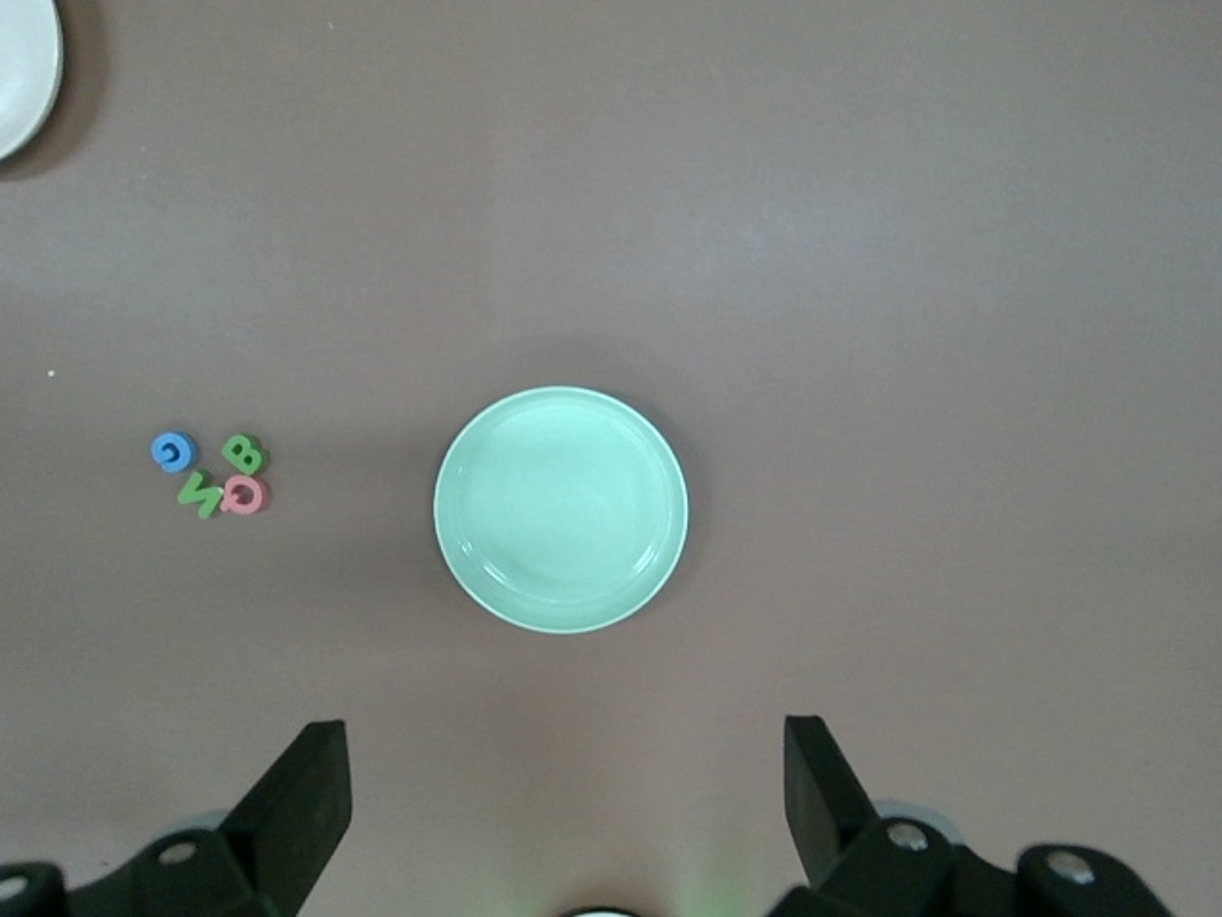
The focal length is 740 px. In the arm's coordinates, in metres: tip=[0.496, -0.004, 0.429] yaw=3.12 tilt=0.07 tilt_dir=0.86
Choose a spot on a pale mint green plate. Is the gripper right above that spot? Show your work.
Pale mint green plate: at (560, 509)
Spot straight below the gripper: (619, 446)
Offset right in the image ≈ -0.048 m
Offset up in the image ≈ -0.051 m
Image right, in the arm's axes = (cos(yaw), sin(yaw)) = (cos(3.12), sin(3.12)) = (-1.000, 0.022)
Image up, in the arm's axes = (-sin(yaw), cos(yaw)) = (-0.022, -1.000)
Move = offset right × image right + offset up × image up = -0.048 × (-1.000, 0.022) + (-0.051) × (-0.022, -1.000) = (0.049, 0.050) m
Target = tip + move = (0.496, -0.004) + (0.049, 0.050) = (0.545, 0.046) m
Length of the move = √(0.049² + 0.050²) = 0.070 m
Lined up (within 0.02 m)? 0.070 ≥ 0.02, so no
